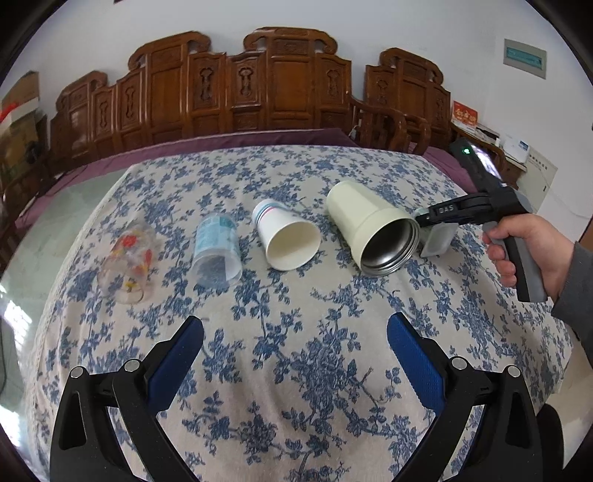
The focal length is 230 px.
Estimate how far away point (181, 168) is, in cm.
48.9
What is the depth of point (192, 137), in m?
1.052
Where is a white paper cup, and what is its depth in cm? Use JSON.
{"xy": [291, 240], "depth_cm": 26.6}
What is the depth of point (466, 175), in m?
0.889
